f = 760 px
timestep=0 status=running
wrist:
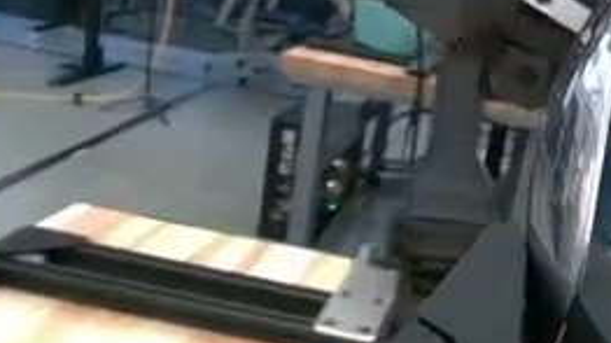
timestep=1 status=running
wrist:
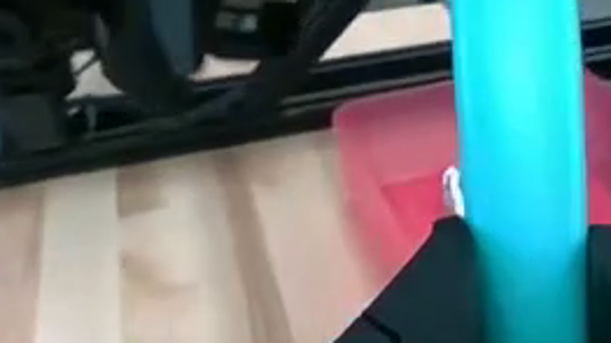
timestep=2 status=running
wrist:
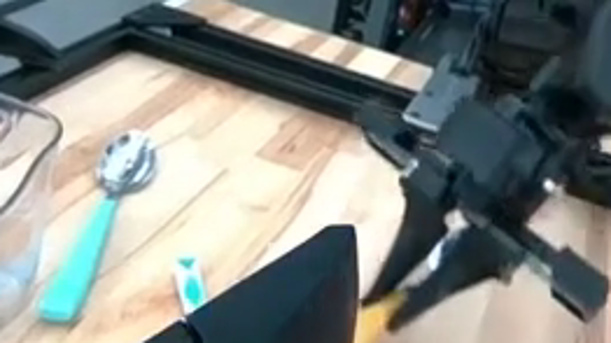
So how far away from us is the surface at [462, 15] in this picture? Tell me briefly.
Around 3.03m.
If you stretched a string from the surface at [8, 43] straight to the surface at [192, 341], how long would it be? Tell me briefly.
Approximately 0.66m.
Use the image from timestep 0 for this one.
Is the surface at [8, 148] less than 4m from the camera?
Yes
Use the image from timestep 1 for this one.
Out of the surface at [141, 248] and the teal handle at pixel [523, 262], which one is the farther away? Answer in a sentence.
It's the surface at [141, 248].
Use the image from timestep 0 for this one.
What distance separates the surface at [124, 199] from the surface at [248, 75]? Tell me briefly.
2.00m
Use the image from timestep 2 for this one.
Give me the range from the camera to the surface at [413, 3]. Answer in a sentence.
It's roughly 2.61m from the lens.
